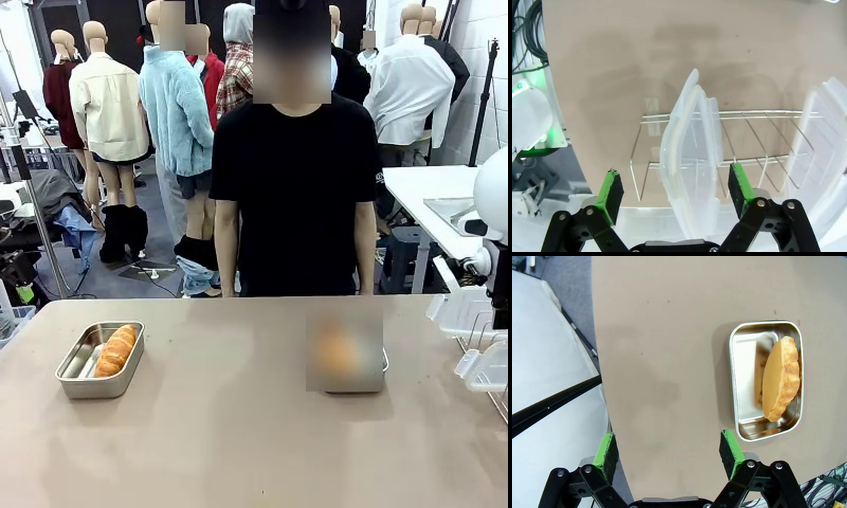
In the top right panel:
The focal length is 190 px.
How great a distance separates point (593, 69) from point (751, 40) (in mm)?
229

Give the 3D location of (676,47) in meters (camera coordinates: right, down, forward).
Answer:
(-0.007, -0.108, 0.235)

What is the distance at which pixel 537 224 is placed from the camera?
132.5 centimetres

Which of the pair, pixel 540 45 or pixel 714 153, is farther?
pixel 540 45

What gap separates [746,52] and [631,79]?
16.5 centimetres

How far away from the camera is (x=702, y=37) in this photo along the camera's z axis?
0.23 meters

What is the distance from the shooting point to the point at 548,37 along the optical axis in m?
0.23

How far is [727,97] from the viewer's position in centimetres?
26.3

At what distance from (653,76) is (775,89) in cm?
17.7

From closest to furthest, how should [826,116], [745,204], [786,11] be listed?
[745,204] → [786,11] → [826,116]

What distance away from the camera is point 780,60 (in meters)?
0.23

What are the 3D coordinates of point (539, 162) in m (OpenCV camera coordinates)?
(-1.420, 0.324, 1.493)

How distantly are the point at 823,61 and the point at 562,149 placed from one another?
181.0 cm

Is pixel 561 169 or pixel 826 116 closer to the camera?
pixel 826 116

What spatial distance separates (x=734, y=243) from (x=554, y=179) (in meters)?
2.10

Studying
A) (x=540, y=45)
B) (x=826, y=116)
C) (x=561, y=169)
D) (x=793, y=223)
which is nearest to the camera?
(x=793, y=223)

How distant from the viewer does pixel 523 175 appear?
4.368 feet

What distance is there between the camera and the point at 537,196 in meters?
1.28

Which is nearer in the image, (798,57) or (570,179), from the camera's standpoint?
(798,57)

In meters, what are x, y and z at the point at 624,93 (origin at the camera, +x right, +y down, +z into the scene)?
(-0.084, -0.052, 0.266)

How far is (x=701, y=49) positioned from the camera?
23.5 centimetres

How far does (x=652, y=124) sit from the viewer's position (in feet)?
0.94

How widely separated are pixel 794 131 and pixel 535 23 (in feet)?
2.06
